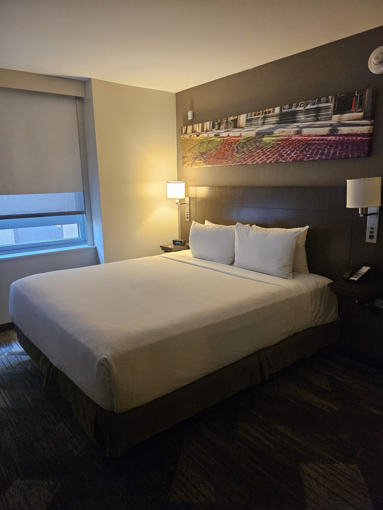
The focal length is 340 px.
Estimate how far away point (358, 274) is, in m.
2.572
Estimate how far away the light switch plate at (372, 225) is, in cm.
261.1
